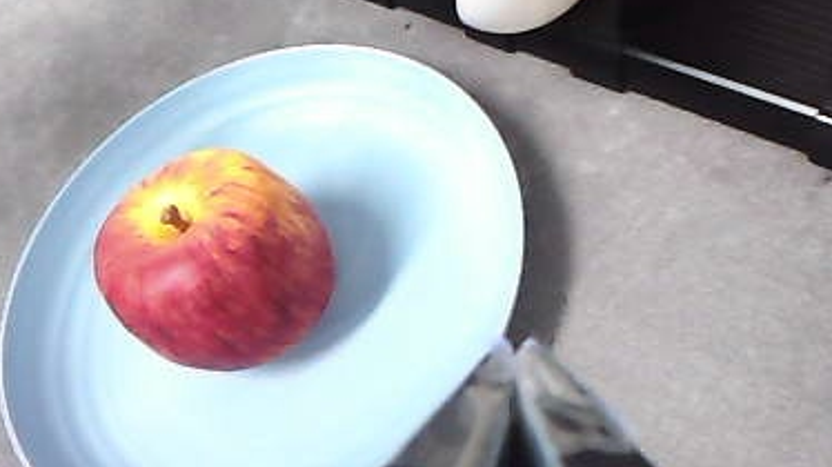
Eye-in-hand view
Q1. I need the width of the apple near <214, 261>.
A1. Roughly 0.074 metres.

